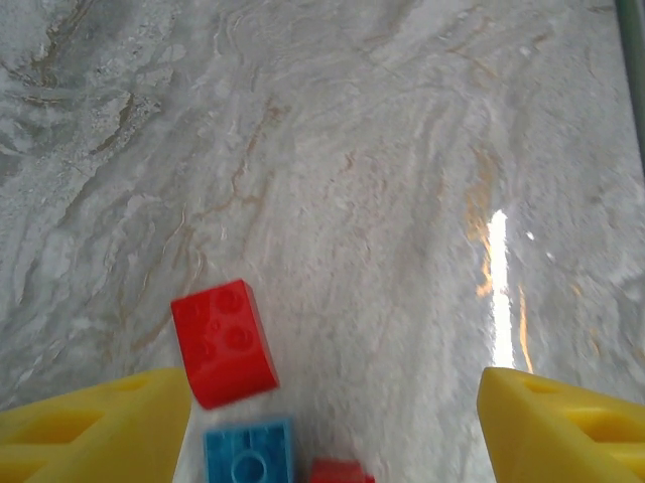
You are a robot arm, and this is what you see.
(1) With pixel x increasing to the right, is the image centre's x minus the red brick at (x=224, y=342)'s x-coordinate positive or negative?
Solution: positive
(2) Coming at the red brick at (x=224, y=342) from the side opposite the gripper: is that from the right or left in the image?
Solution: left
